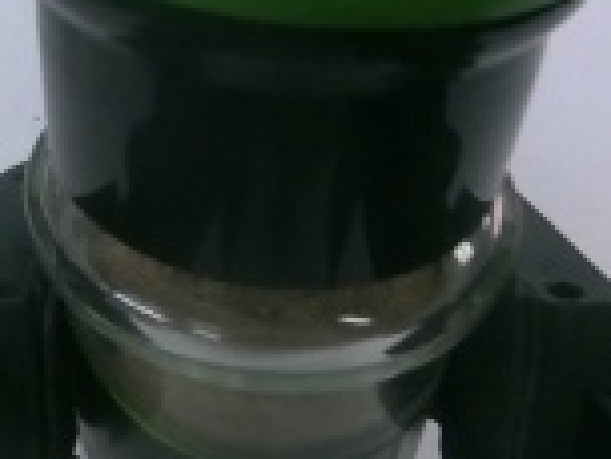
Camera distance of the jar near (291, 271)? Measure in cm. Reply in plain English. Seen from the camera, the jar near (291, 271) lies at a depth of 6.3 cm.
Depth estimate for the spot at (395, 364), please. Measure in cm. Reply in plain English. The spot at (395, 364) is at a depth of 7.0 cm.
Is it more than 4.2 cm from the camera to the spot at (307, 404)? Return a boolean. true
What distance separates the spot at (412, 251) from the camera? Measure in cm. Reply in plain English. The camera sees the spot at (412, 251) at a depth of 6.7 cm.
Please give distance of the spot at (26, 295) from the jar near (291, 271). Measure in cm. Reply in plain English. Straight-line distance, the spot at (26, 295) to the jar near (291, 271): 2.4 cm.
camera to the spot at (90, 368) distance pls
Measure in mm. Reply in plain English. From the viewpoint of this photo, the spot at (90, 368) is 75 mm away.
